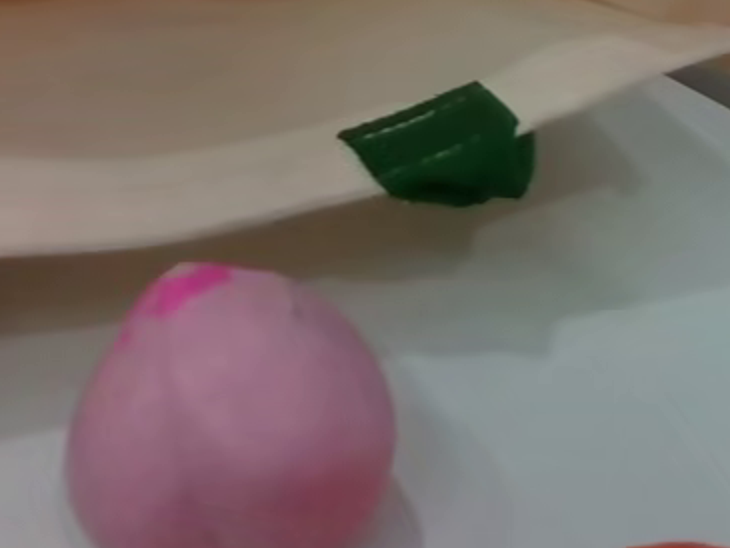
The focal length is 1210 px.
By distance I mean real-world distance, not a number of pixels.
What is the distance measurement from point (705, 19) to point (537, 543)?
165mm

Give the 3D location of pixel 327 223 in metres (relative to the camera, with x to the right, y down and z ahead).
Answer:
(-0.010, -0.014, 0.326)

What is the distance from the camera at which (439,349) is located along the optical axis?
287 mm

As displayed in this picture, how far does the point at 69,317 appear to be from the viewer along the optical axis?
0.29 m

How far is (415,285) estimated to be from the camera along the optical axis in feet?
1.00

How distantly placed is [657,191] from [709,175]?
0.062ft

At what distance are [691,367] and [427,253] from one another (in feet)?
0.24

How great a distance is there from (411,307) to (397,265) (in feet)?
0.06

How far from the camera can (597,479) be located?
0.25 meters

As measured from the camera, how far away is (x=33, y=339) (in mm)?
289

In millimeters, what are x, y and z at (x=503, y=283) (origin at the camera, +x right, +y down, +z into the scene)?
(35, 2, 307)

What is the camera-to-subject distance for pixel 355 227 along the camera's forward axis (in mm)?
325

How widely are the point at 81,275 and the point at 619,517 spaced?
5.69 inches

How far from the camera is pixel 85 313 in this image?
296 millimetres

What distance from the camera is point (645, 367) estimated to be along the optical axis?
0.28m

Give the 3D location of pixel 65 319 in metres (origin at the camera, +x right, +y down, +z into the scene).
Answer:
(-0.071, 0.011, 0.294)

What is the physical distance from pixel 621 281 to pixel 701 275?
0.069 feet

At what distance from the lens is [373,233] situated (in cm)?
32.2
